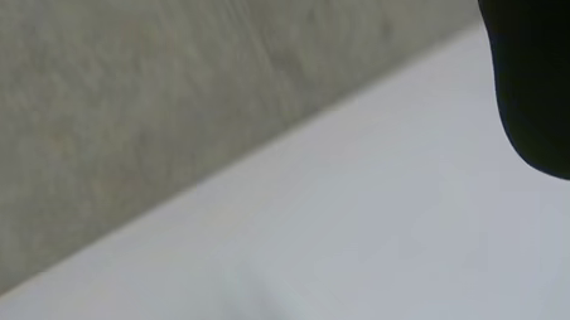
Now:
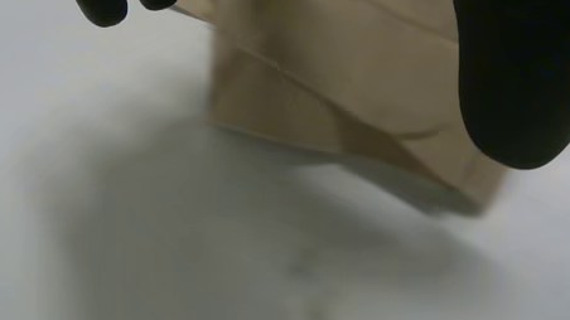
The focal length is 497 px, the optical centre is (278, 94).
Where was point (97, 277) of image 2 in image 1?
out of view
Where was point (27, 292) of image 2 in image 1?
out of view
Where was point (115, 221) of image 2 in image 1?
out of view
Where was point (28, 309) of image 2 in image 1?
out of view
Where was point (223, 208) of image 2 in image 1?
out of view
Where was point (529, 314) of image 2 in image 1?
out of view
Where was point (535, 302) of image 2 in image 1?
out of view
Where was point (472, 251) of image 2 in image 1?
out of view
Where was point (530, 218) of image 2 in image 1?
out of view
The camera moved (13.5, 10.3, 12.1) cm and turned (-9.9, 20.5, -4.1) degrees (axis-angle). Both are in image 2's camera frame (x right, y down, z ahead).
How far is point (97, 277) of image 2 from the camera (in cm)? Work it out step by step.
In image 1: out of view, so can't triangulate
Estimated depth ≈ 25.1 cm
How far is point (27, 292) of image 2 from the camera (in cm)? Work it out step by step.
In image 1: out of view, so can't triangulate
Estimated depth ≈ 24.8 cm
